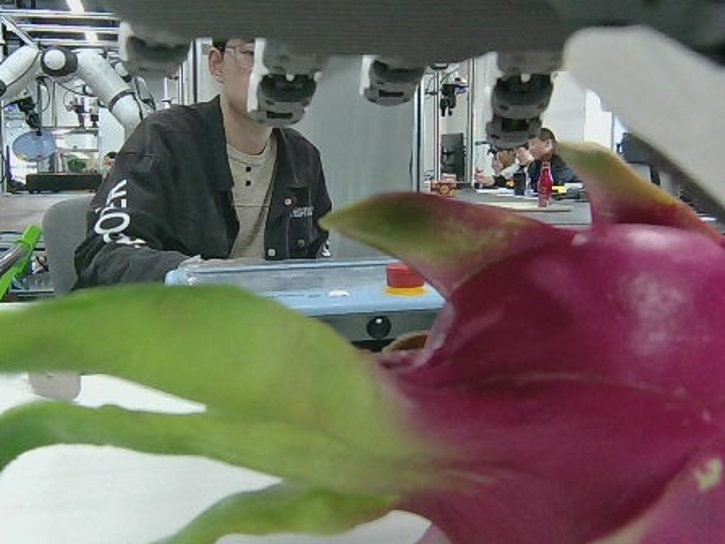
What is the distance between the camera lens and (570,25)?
0.276 feet

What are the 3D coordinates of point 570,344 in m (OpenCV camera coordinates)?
(0.036, 0.012, 0.131)

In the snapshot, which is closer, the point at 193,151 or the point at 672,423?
the point at 672,423

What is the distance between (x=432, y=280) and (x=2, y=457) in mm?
86

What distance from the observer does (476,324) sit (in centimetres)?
13.9

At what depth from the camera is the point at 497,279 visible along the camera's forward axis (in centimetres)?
14.2

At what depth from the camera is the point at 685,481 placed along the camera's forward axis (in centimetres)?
12.3

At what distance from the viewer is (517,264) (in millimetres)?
142

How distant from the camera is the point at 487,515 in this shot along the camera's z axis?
0.131 metres

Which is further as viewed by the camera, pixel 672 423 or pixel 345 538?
pixel 345 538

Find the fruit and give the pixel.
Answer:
(643,413)

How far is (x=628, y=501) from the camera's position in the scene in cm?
12.6

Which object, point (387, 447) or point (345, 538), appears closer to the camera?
point (387, 447)

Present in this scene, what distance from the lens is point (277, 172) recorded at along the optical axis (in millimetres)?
1427

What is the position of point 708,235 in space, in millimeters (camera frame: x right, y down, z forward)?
(66, -7, 148)

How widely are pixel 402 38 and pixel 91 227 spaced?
1206mm

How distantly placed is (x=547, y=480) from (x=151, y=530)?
0.151 meters

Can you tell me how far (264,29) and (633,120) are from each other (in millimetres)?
46
